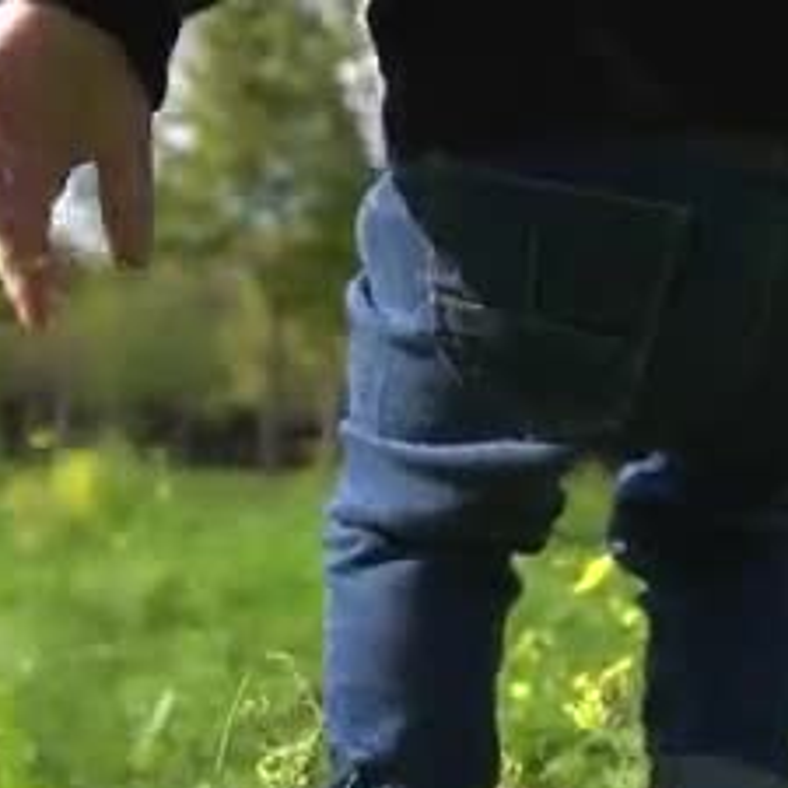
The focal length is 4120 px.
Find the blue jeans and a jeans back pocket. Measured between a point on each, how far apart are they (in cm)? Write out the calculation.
Blue jeans: at (635, 376), depth ≈ 182.6 cm
Jeans back pocket: at (544, 292), depth ≈ 179.1 cm
Offset in the image plane ≈ 5.3 cm
Depth offset = 182.6 - 179.1 = 3.5 cm
Straight-line distance = sqrt(offset in the image plane^2 + depth offset^2) = sqrt(5.3^2 + 3.5^2) = 6.4 cm
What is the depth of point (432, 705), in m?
1.87
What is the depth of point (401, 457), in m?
1.86
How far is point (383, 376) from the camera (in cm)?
186.8
